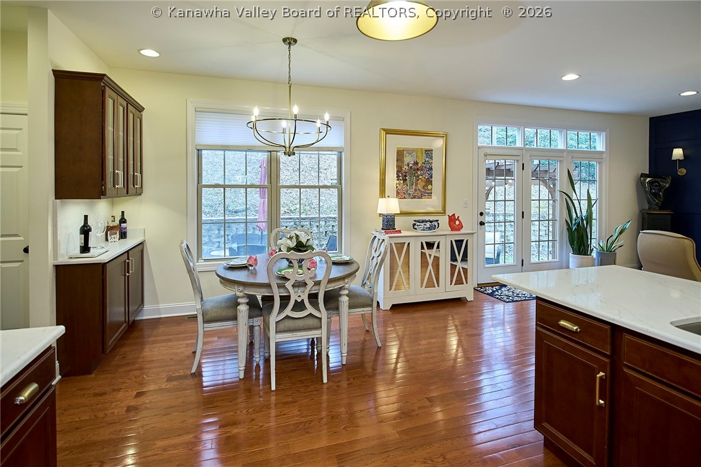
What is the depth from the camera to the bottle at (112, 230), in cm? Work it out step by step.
Edges: (113, 215), (111, 242)
True size parallel to the image plane ≈ 29.4 cm
Size in the image = √((113 - 111)² + (242 - 215)²) = 27 px
Focal length ≈ 330 px
Depth = focal length · true size / size in the image = 330 · 29.4 / 27 = 359.3 cm
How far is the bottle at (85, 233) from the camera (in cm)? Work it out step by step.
Edges: (85, 214), (85, 253)
True size parallel to the image plane ≈ 32.4 cm
Size in the image = 253 - 214 = 39 px
Depth = focal length · true size / size in the image = 330 · 32.4 / 39 = 274.2 cm
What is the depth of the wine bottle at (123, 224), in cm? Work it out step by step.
Edges: (122, 210), (123, 239)
True size parallel to the image plane ≈ 31.0 cm
Size in the image = √((123 - 122)² + (239 - 210)²) = 29 px
Depth = focal length · true size / size in the image = 330 · 31.0 / 29 = 352.8 cm
